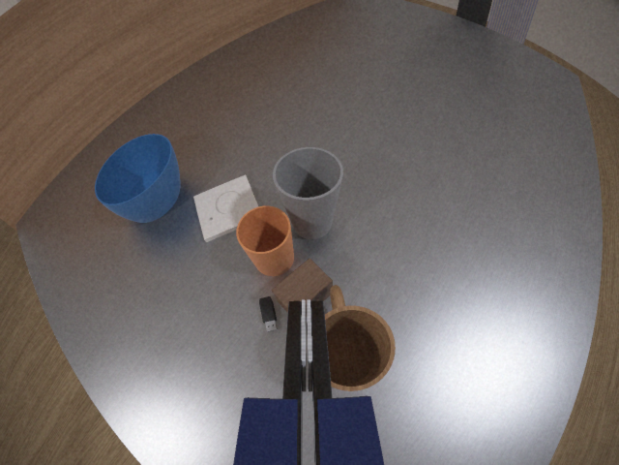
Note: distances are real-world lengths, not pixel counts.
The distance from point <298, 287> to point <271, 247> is 9.6 cm.
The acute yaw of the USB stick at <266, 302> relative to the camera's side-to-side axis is 76 degrees.
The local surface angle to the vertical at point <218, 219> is 89 degrees.
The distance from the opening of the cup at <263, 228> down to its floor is 7.3 cm.
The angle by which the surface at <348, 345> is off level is 0 degrees.
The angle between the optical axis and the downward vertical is 30 degrees.
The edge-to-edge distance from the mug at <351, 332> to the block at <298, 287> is 0.5 cm.
